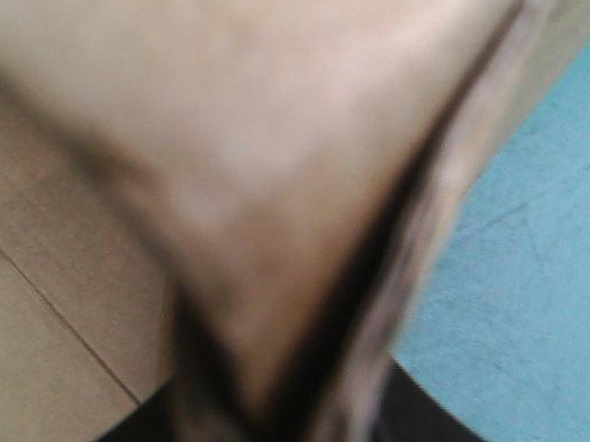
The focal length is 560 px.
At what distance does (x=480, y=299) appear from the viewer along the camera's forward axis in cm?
21.9

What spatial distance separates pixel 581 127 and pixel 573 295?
0.071m

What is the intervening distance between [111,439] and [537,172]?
0.206 metres

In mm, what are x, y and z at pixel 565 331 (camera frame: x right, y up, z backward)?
(101, -41, -216)

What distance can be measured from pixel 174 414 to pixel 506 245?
17.6 centimetres

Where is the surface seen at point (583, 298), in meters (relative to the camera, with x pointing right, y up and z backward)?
(0.110, -0.029, -0.219)

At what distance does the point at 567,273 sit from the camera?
221 millimetres

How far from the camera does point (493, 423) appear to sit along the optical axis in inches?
8.18

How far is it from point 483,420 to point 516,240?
70 mm

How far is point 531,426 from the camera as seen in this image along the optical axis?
0.207 meters

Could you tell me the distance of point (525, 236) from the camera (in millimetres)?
225

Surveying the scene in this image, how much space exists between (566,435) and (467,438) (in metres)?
0.156

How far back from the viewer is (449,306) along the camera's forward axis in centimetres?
21.9

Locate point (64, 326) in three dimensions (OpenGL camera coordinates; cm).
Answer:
(-8.6, -3.9, -21.0)

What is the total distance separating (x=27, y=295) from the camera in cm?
21.3

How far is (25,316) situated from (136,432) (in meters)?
0.159

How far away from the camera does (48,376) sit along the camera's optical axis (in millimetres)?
206

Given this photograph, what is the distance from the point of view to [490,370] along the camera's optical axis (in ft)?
0.697
